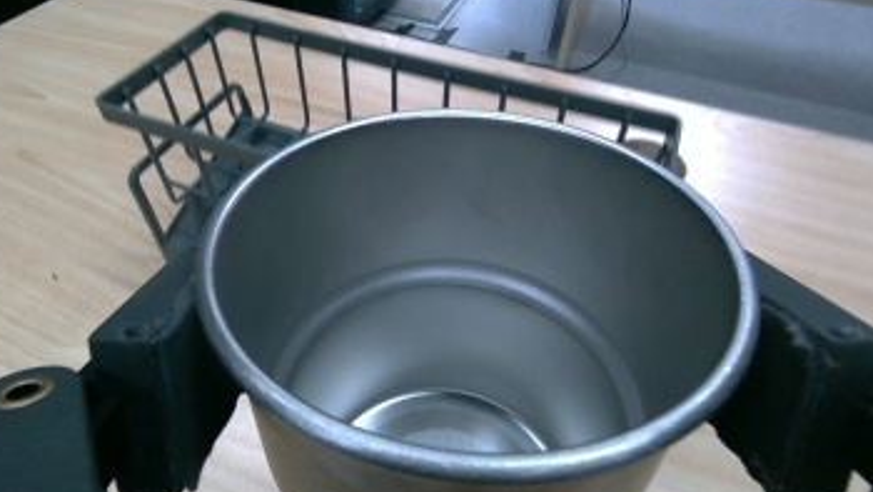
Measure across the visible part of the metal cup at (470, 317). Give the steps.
Real size ≈ 6.5 cm
Edges: (206, 321), (757, 314)
Size in the image = √((757 - 206)² + (321 - 314)²) = 551 px
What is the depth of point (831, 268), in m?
0.301
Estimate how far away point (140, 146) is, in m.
0.367
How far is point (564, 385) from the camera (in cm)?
11.2
